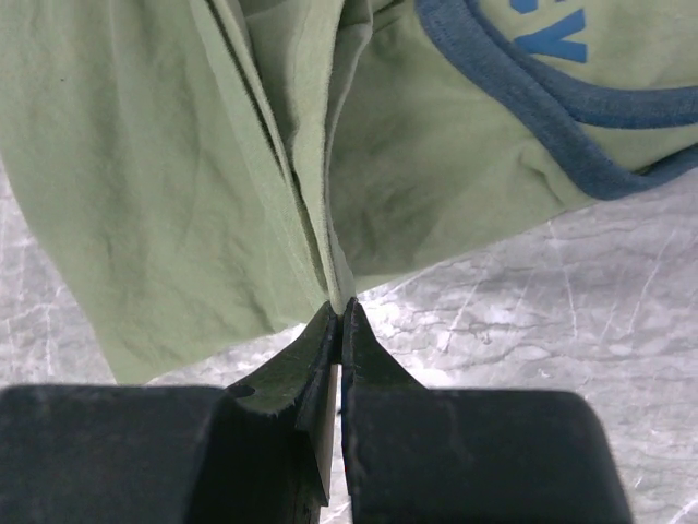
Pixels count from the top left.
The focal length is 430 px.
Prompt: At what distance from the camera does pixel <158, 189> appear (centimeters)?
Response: Around 22.3 cm.

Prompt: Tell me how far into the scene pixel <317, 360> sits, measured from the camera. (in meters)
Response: 0.093 m or so.

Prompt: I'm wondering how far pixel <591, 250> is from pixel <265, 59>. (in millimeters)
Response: 165 mm or so.

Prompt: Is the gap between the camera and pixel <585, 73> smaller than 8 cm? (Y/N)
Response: N

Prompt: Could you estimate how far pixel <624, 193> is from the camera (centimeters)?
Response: The camera is 17.1 cm from pixel <624, 193>.

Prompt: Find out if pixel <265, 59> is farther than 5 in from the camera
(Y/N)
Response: Y

